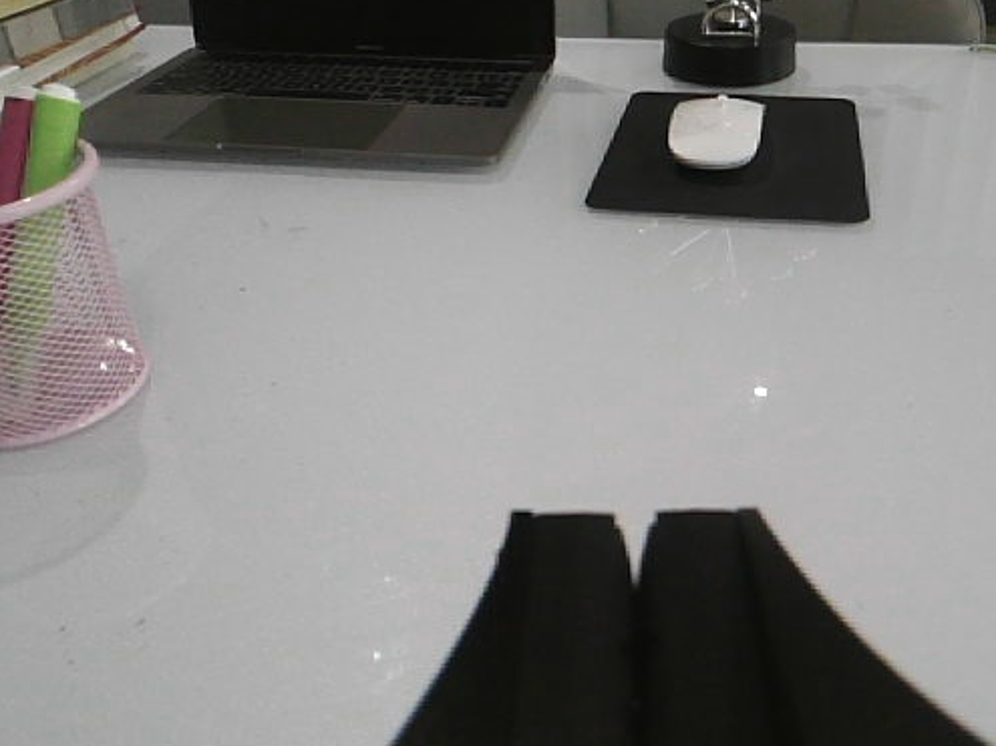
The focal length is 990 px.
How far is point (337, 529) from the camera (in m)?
0.353
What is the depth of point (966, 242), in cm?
53.9
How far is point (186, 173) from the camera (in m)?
0.621
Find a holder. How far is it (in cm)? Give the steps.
Pixel: (53, 322)
Edge pixels: (65, 181), (65, 435)
Span in pixels = 435 - 181 = 254 px
Real span ≈ 10.4 cm
Depth = focal length × real span / span in pixels = 990 × 10.4 / 254 = 40.5 cm
